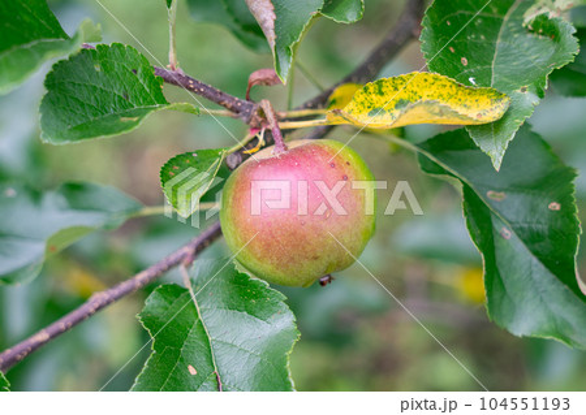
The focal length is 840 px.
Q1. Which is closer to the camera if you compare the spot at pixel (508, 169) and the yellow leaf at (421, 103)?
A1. the yellow leaf at (421, 103)

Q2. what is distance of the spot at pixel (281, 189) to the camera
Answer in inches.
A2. 12.9 inches

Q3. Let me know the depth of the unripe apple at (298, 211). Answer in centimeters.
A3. 32.7 centimeters

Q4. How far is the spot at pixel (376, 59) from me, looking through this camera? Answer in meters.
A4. 0.438 meters

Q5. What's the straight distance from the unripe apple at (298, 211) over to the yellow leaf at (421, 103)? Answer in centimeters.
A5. 6.3 centimeters

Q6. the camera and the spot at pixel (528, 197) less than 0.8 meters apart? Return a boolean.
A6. true

